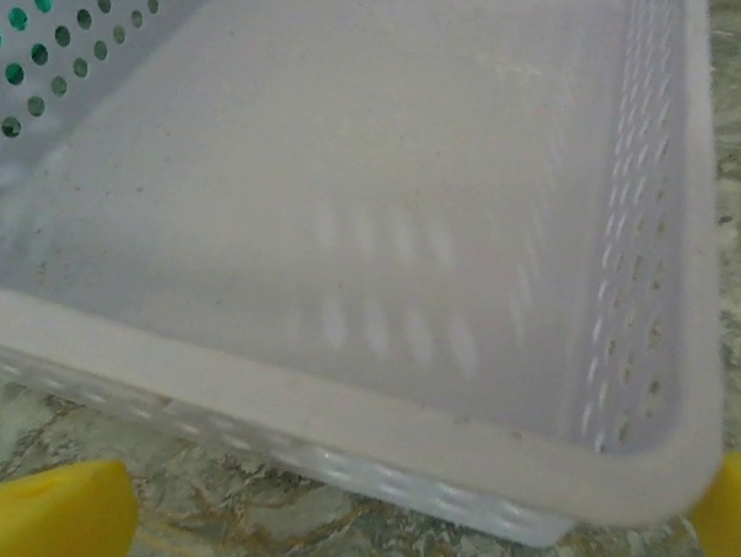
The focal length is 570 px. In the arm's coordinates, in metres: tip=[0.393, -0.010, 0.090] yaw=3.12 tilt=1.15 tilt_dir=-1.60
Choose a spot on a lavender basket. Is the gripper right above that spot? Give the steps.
Lavender basket: at (377, 415)
Going straight down, the gripper lands at: (413, 484)
Offset right in the picture ~ -0.005 m
Offset up in the picture ~ 0.009 m
Picture right, in the arm's axes = (cos(yaw), sin(yaw)) = (cos(3.12), sin(3.12)) = (-1.000, 0.022)
Picture up, in the arm's axes = (-sin(yaw), cos(yaw)) = (-0.022, -1.000)
Move = offset right * picture right + offset up * picture up = -0.005 * (-1.000, 0.022) + 0.009 * (-0.022, -1.000) = (0.005, -0.009) m
New position = tip + move = (0.393, -0.010) + (0.005, -0.009) = (0.398, -0.019) m
Length of the move = sqrt(0.005**2 + (-0.009)**2) = 0.010 m
Lined up (within 0.02 m)? 0.010 < 0.02, so yes
